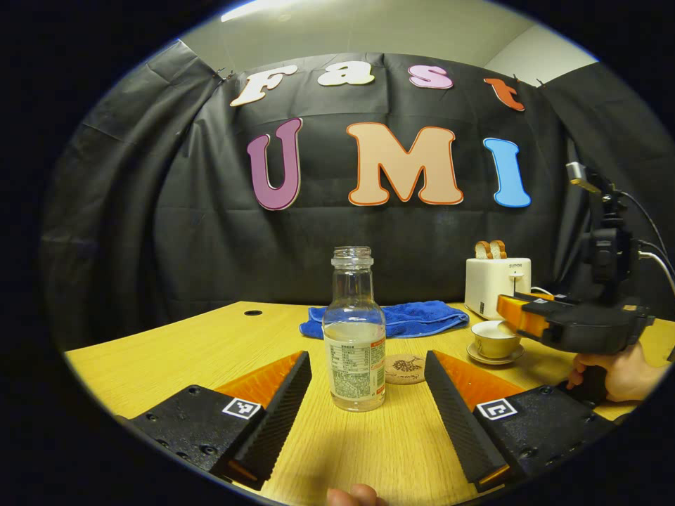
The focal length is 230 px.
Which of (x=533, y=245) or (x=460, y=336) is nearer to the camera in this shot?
(x=460, y=336)

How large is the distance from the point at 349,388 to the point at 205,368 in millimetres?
238

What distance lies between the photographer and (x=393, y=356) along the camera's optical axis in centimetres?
31.0

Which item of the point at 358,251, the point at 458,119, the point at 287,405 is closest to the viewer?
the point at 287,405

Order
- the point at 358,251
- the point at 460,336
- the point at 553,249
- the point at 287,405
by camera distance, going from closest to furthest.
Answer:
the point at 287,405, the point at 358,251, the point at 460,336, the point at 553,249

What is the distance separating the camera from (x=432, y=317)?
1.430 ft

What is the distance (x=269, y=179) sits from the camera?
1.993 ft

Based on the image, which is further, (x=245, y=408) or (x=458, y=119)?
(x=458, y=119)

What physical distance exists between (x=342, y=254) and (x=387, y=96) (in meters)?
0.739

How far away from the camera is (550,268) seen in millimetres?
482

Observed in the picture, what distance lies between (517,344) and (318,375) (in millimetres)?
285

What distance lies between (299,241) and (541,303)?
0.590 metres

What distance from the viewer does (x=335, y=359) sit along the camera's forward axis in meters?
0.181

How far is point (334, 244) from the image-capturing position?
626 millimetres

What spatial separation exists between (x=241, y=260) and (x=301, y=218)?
25.1cm

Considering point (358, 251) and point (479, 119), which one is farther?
point (479, 119)

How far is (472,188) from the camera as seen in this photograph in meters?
0.554

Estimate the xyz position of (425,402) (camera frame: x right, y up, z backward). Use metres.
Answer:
(0.090, -0.191, -0.185)

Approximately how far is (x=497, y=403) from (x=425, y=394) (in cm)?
18.9

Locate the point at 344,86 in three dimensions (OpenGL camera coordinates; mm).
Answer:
(-4, 684, -603)

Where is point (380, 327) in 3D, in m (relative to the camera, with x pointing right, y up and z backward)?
(0.036, -0.073, -0.182)

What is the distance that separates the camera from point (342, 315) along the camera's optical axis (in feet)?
0.595

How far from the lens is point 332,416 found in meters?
0.178
